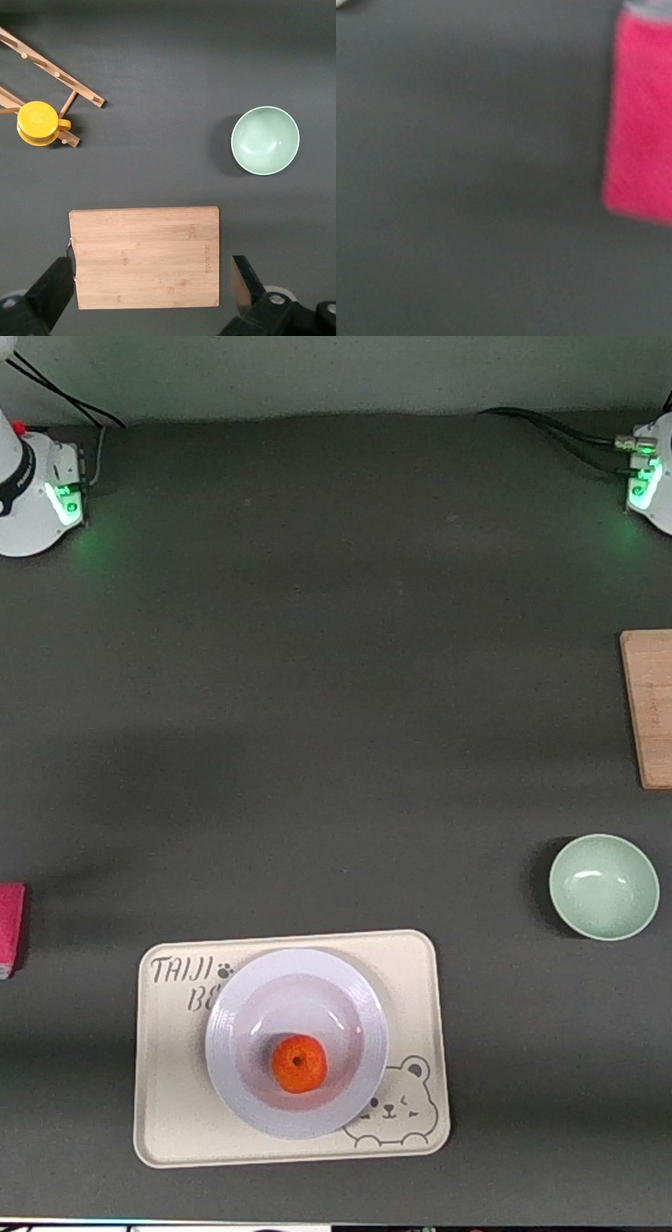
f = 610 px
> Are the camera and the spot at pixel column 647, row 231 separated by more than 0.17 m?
Yes
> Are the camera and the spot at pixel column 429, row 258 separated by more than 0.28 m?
Yes
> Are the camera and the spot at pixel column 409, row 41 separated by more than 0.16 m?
Yes
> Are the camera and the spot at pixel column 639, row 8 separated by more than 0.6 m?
No
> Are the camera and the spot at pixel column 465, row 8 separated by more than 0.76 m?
No
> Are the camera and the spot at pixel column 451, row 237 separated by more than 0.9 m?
No
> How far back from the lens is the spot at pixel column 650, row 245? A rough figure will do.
Approx. 0.35 m
